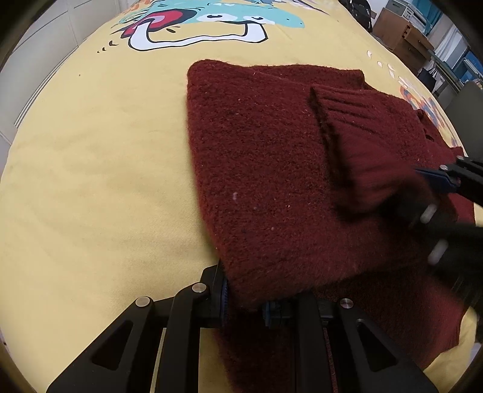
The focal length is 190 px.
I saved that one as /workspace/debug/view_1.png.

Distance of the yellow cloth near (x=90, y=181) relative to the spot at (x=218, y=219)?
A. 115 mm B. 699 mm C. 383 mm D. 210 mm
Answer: A.
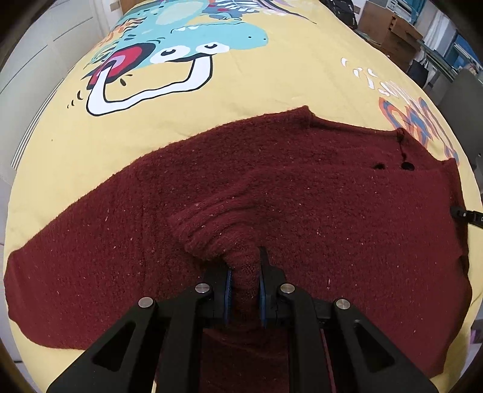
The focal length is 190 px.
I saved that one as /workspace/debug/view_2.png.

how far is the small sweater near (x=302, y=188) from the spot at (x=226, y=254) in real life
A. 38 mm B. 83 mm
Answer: B.
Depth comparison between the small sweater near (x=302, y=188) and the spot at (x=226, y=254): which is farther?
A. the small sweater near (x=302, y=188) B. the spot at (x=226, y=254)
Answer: A.
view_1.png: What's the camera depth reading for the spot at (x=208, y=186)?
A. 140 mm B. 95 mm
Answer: B.
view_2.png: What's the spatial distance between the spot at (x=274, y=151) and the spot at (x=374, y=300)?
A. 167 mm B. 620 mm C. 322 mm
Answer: A.
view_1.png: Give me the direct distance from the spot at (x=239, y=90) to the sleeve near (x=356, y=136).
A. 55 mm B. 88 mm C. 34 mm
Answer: B.
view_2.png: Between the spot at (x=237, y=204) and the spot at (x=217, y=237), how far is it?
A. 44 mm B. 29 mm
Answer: B.
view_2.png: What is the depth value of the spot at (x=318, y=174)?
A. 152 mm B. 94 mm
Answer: A.
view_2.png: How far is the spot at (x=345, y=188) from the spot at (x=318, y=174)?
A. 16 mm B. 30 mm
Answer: B.
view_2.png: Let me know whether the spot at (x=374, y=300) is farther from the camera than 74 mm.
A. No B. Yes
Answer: B.
